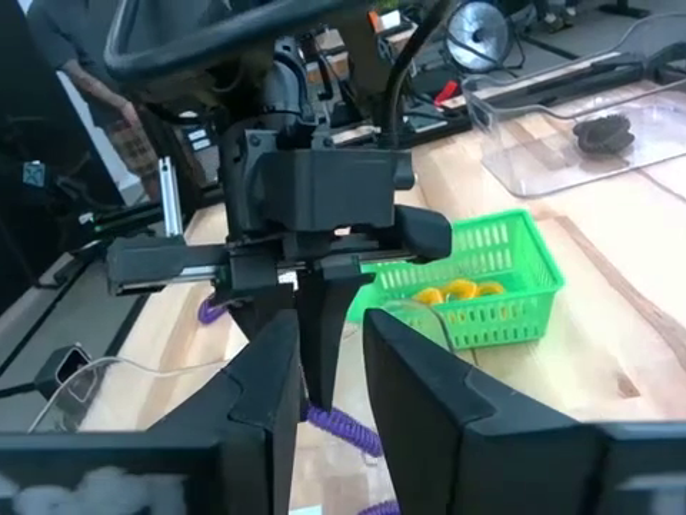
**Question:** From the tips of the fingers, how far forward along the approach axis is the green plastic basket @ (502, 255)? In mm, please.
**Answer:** 290

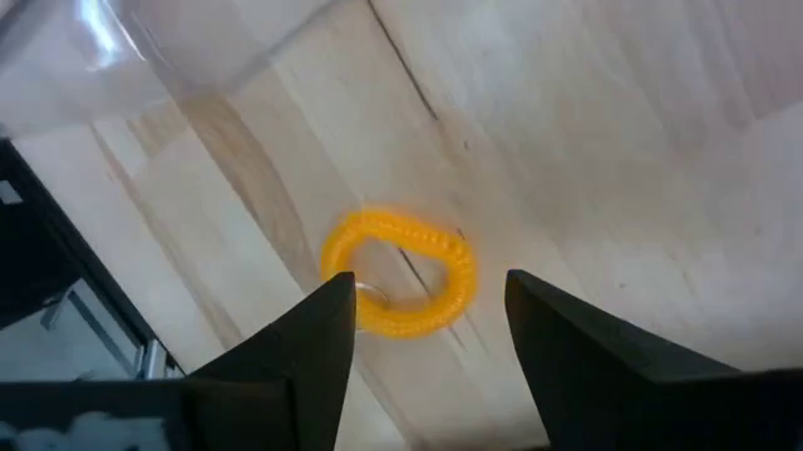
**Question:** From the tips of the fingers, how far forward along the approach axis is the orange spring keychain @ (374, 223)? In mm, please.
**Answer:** 38

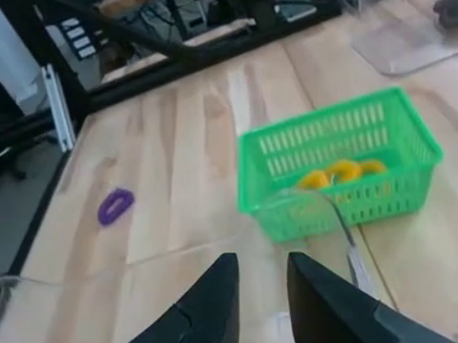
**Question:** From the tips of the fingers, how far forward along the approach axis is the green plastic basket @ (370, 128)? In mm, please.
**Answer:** 283

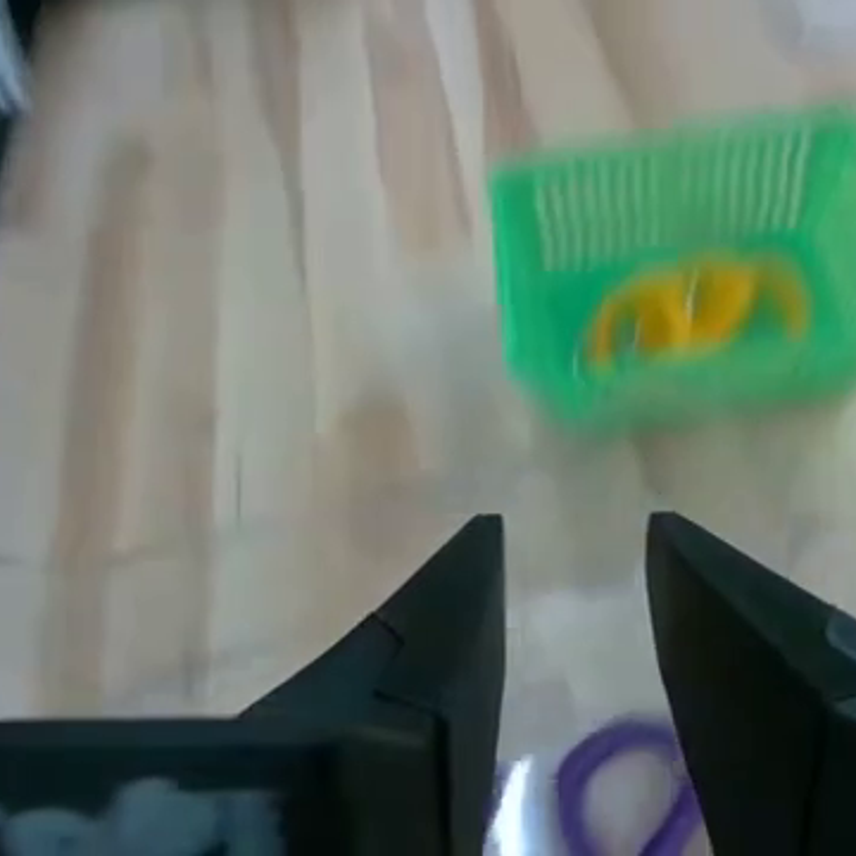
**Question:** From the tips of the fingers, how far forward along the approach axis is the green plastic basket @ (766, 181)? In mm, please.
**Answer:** 255

